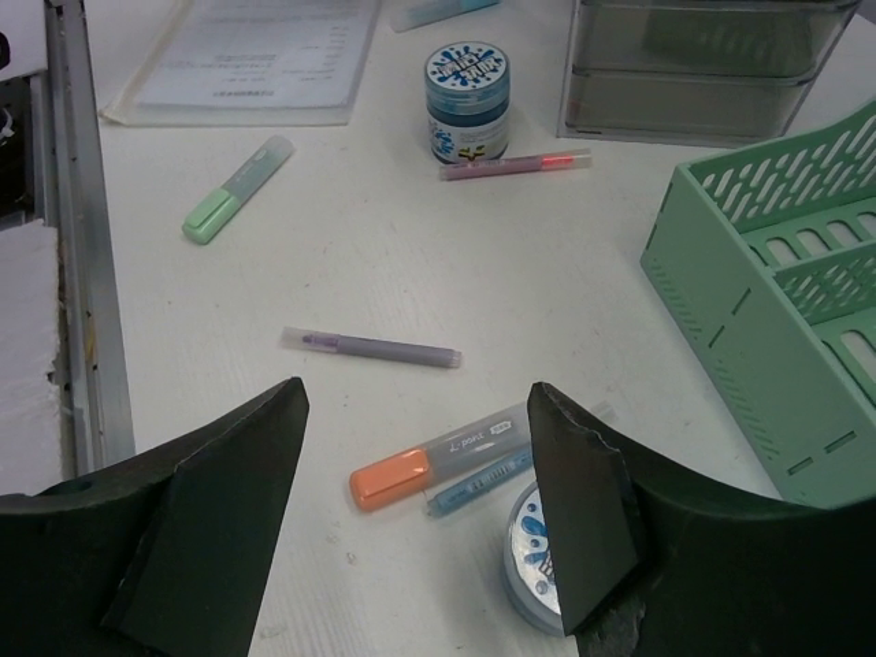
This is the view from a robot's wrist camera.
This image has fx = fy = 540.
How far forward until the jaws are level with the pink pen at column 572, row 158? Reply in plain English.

The fingertips would draw level with the pink pen at column 572, row 158 after a forward move of 29.3 centimetres.

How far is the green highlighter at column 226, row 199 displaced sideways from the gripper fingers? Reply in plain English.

Lining my fingers up with the green highlighter at column 226, row 199 takes a sideways move of 16.2 centimetres to the left.

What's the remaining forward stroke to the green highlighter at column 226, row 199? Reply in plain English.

Only counting the approach direction, the green highlighter at column 226, row 199 is forward of the fingertip plane by 26.6 centimetres.

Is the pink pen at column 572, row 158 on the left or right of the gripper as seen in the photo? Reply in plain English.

The pink pen at column 572, row 158 is positioned to the gripper's right.

